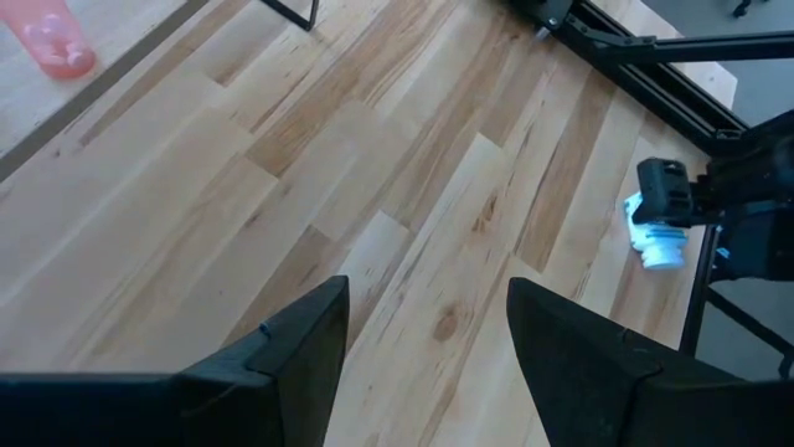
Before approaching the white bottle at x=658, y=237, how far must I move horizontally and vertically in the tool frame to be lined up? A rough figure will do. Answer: Shift 27cm to the right and 10cm down.
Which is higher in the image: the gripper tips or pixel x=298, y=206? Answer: In the image, pixel x=298, y=206 appears higher than the gripper tips.
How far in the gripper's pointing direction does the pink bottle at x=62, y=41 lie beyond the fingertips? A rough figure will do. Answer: 11cm.
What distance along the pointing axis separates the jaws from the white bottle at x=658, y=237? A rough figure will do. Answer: Still 30cm.
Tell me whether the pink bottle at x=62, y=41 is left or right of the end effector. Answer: I'm going with left.
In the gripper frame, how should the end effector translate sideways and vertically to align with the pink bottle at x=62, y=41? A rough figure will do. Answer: You'd move 17cm to the left and 7cm up.
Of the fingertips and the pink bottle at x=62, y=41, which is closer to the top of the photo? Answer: The pink bottle at x=62, y=41 is nearer the top of the photo than the fingertips.
